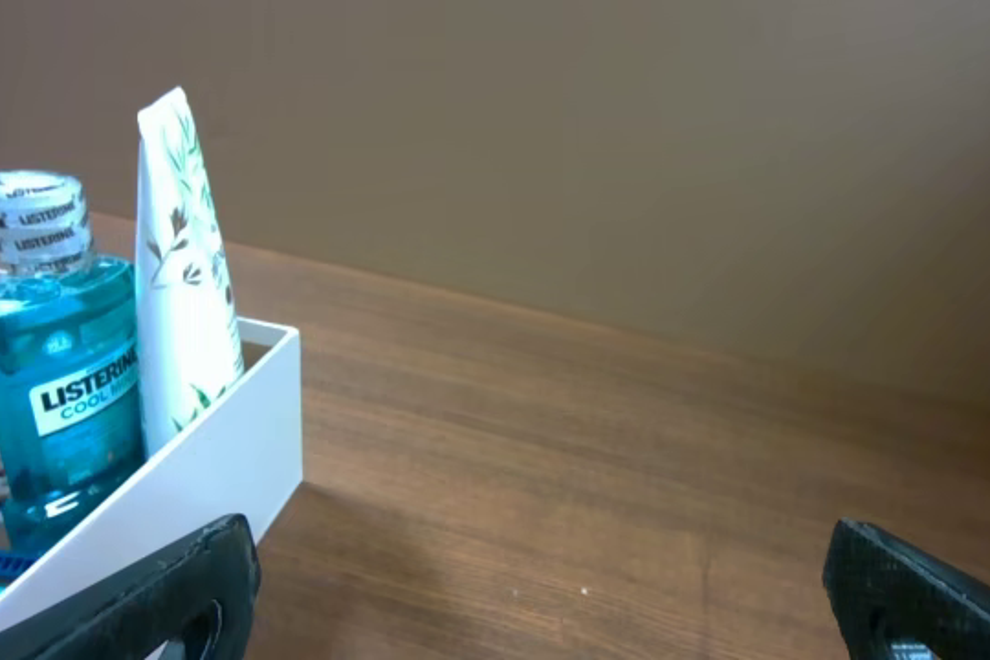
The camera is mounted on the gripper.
please estimate depth for the box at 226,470

0.26 metres.

What is the current distance between the fingertips and the bottle at 55,308?

0.24 metres.

Is the gripper more to the left than the box is? Return a boolean.

False

